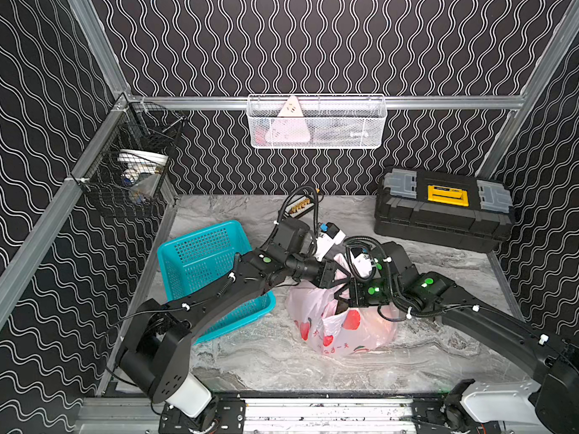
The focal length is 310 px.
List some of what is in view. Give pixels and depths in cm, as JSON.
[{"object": "black yellow toolbox", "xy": [483, 208], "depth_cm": 95.5}, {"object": "aluminium base rail", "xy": [289, 418], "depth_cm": 76.9}, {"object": "pink triangular card", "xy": [280, 130], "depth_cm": 88.9}]
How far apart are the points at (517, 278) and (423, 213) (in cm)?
36.7
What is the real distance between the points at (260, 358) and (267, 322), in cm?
10.0
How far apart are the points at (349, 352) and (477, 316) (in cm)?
37.3
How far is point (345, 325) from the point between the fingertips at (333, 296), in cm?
8.0
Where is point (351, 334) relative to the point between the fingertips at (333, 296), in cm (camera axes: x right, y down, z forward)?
4.6, 9.7, -0.2
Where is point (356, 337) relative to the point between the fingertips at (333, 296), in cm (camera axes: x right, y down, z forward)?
5.6, 9.8, -1.8
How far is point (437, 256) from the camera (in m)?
1.063
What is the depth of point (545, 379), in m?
0.417
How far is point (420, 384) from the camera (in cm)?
81.3
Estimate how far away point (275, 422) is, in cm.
76.0
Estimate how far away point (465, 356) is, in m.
0.854
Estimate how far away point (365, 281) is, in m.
0.700
